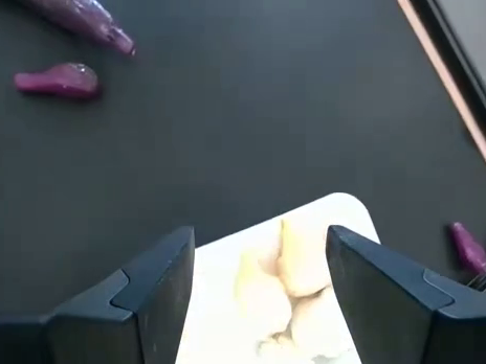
Input: Width of the dark purple eggplant located at <69, 82> please. In inches, please.
Output: about 0.8 inches
Input: The dark purple eggplant located at <69, 82> and the pale white plastic tray located at <216, 350>: distance? In inches, please.
Output: about 9.2 inches
Input: I want to know how far the pale white plastic tray located at <216, 350> is from the camera. In inches, please.
Output: about 10.5 inches
